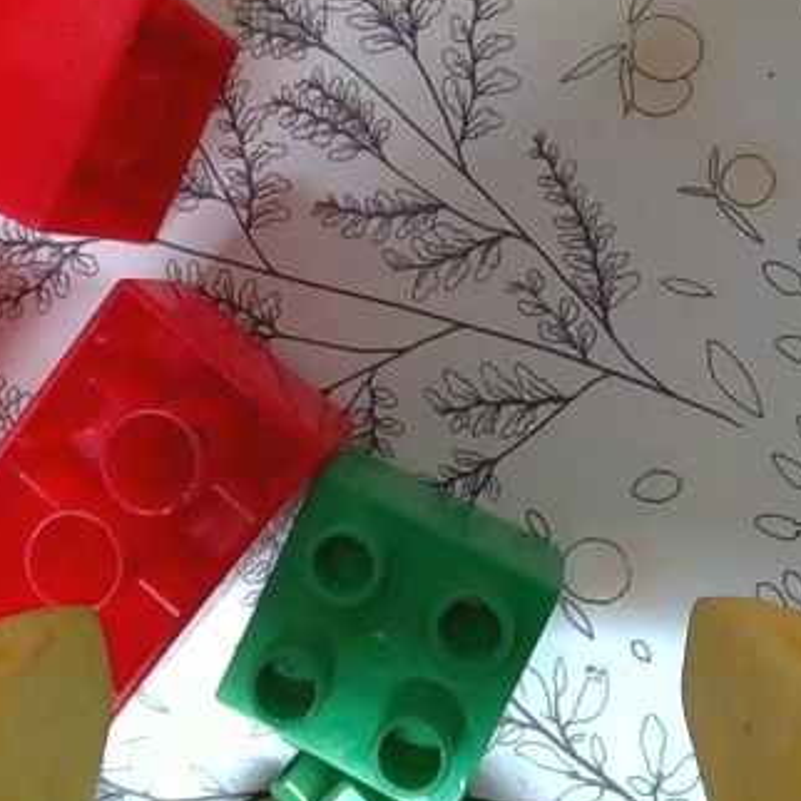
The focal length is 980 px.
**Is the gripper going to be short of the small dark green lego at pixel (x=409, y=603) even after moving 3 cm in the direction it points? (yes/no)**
No

